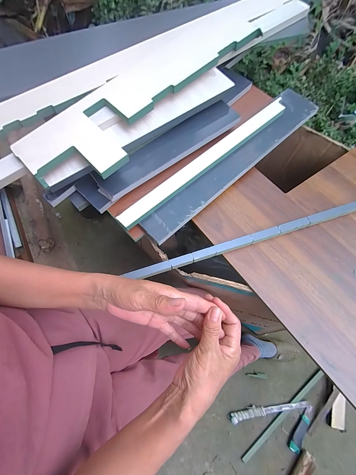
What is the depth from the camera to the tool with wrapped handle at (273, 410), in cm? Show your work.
Edge pixels: (228, 417), (309, 404)
True size across the line of sight: about 30.8 cm
Size in the image = sqrt((309 - 228)^2 + (417 - 404)^2) = 82 px
Focal length: about 210 px
Distance = focal length * true size / size in the image = 210 * 30.8 / 82 = 78.9 cm
